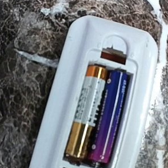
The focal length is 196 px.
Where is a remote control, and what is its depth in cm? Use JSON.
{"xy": [48, 144], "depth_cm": 8.4}
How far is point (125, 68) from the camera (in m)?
0.087
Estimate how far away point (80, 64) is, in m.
0.088
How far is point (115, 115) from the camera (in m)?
0.085
